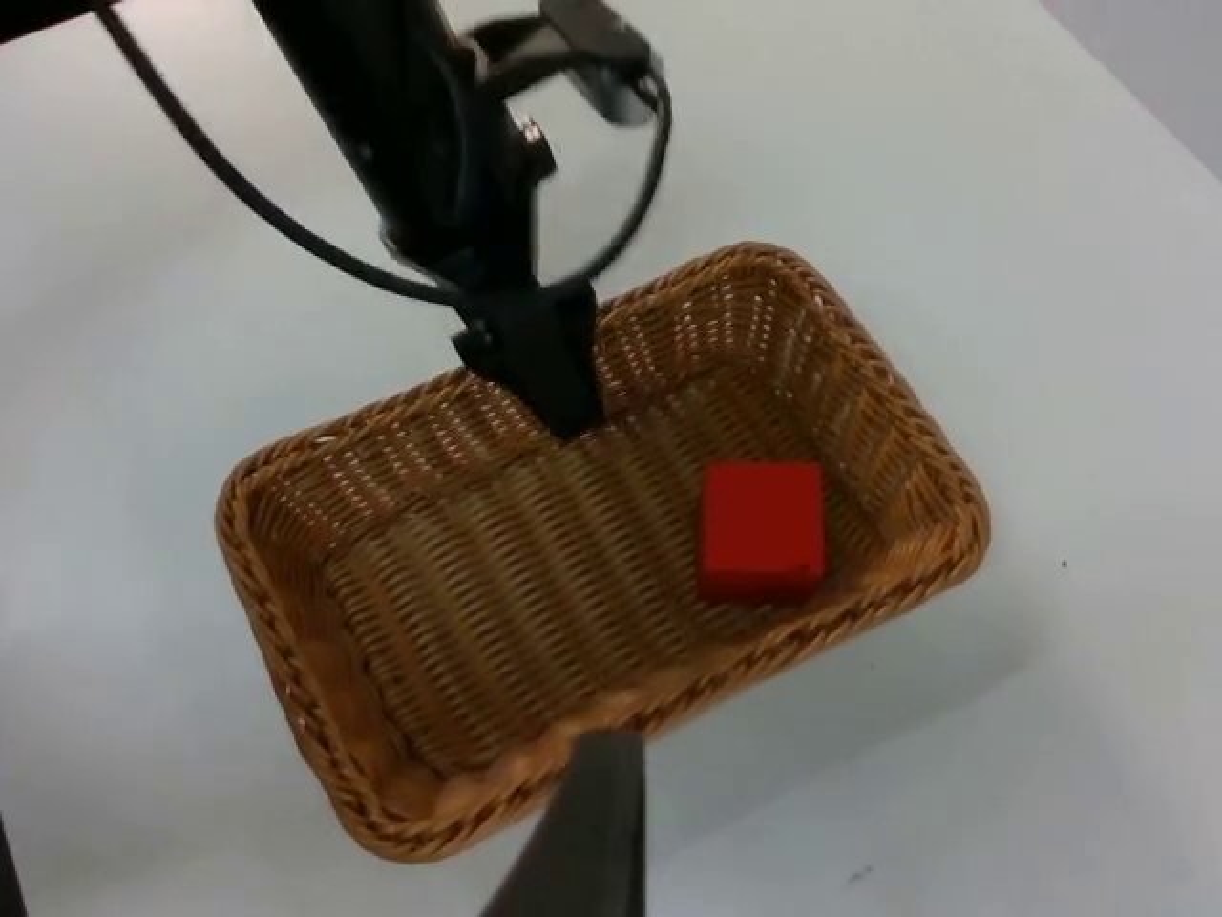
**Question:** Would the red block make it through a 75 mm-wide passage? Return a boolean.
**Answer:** True

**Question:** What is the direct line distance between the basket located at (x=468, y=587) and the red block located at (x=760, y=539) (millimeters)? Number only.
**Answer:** 140

